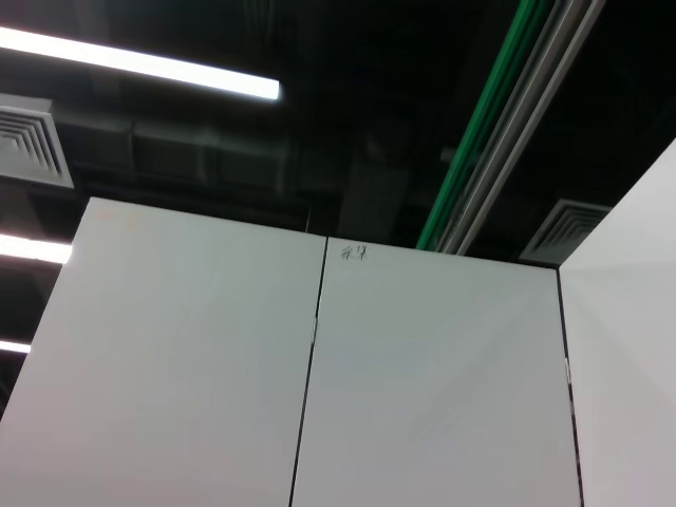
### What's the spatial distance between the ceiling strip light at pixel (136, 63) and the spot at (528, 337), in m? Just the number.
1.997

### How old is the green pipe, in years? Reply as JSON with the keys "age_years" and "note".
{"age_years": null, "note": "The pipe's age can't be told from the photo."}

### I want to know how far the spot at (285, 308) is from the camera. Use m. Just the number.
0.952

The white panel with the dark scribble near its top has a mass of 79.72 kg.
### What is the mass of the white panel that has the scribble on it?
79.72 kg

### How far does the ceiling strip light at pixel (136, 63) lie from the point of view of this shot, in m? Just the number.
2.435

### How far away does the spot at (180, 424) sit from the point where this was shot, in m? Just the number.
0.842

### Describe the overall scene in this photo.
The camera looks up past tall white panels towards a dark, open ceiling. Bright strip lights hang on the left, and pipes, including a green one, run overhead on the right. Square vents can be seen on both sides.

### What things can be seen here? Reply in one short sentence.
White panels, strip lights, square air vents, a green pipe, grey pipes and a dark ceiling are in view.

